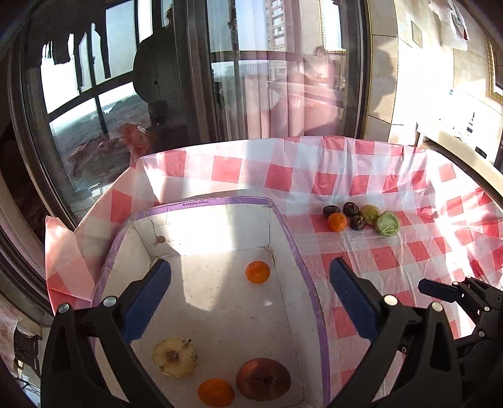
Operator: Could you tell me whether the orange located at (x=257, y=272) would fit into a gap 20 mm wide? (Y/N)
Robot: N
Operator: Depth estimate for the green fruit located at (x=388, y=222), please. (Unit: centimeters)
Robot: 34.5 cm
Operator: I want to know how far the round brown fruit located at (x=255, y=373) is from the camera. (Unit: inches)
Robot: 6.2 in
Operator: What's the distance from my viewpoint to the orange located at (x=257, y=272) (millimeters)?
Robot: 295 mm
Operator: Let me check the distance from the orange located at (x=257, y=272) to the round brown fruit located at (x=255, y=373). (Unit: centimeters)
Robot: 16.1 cm
